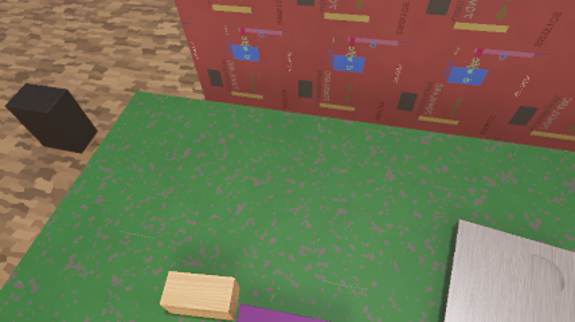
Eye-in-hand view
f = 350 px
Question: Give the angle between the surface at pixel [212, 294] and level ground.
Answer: 0°.

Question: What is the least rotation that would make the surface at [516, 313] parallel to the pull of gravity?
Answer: 90°.

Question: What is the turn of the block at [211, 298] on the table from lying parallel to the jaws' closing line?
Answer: 8°.

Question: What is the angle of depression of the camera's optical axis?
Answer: 53°.

